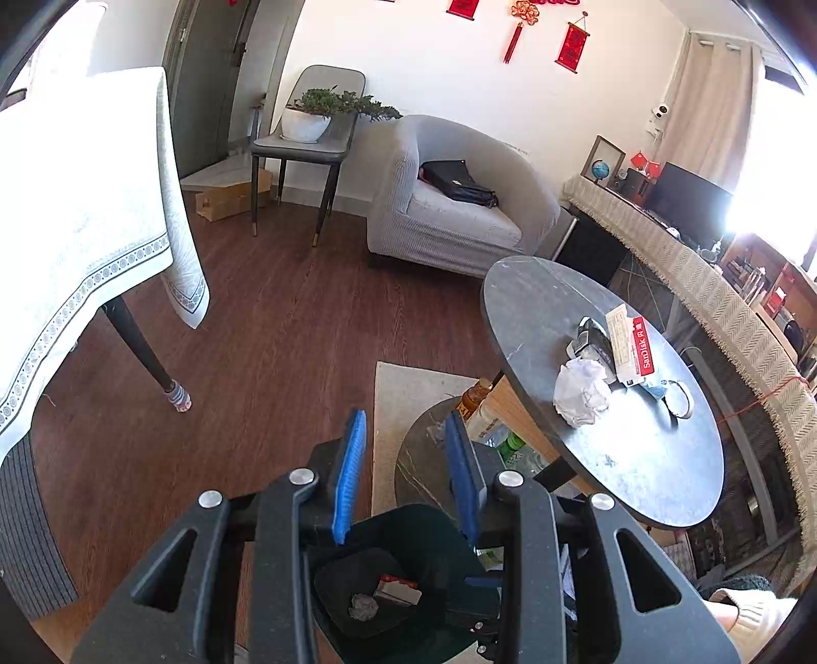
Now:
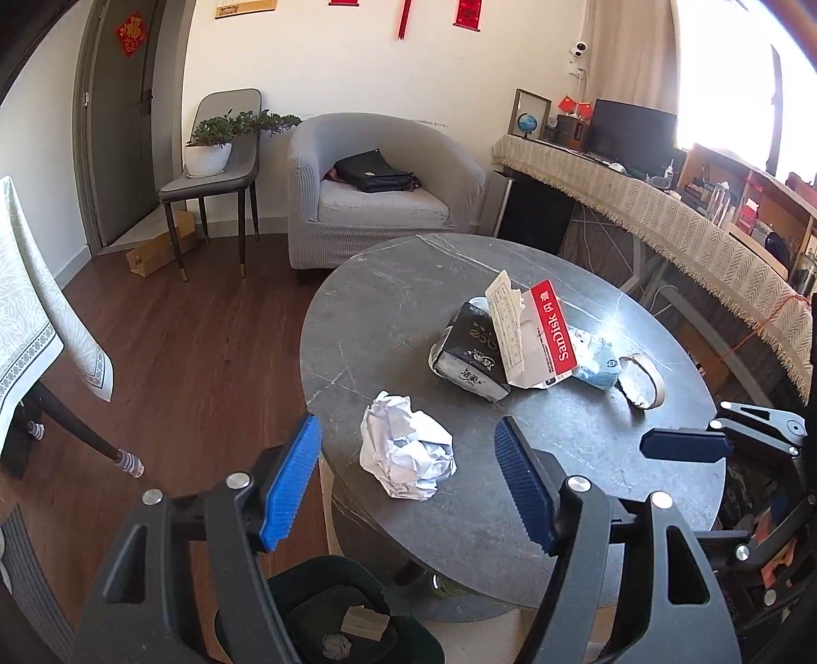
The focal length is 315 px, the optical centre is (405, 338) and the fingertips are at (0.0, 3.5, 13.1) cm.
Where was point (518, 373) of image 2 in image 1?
[626, 367]
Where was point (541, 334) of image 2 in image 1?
[633, 350]
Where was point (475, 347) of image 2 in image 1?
[602, 347]
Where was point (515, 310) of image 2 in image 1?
[628, 330]
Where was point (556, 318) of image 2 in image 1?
[645, 342]
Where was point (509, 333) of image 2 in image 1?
[621, 343]
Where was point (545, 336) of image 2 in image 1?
[636, 351]
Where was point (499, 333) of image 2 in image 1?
[614, 342]
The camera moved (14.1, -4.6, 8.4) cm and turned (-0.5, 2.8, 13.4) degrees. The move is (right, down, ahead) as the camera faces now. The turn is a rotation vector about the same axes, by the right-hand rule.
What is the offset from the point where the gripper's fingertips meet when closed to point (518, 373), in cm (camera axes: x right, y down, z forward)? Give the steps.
Same point in image 1: (626, 367)
Lens distortion: too large to triangulate
Estimated depth ≈ 18.8 cm
Right of the camera ≈ 7.1 cm
Down from the camera ≈ 2.2 cm
From the fingertips = (right, down, depth) - fingertips = (7.1, 2.2, 18.8) - (0.0, 3.5, 13.1) = (7.1, -1.3, 5.7) cm
If I closed now, would that point be between the fingertips? no
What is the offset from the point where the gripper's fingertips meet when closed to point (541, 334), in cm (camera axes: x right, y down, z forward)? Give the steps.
Same point in image 1: (633, 350)
Lens distortion: too large to triangulate
Estimated depth ≈ 21.6 cm
Right of the camera ≈ 9.9 cm
Down from the camera ≈ -0.3 cm
From the fingertips = (right, down, depth) - fingertips = (9.9, -0.3, 21.6) - (0.0, 3.5, 13.1) = (9.9, -3.8, 8.5) cm
If I closed now, would that point be between the fingertips? no
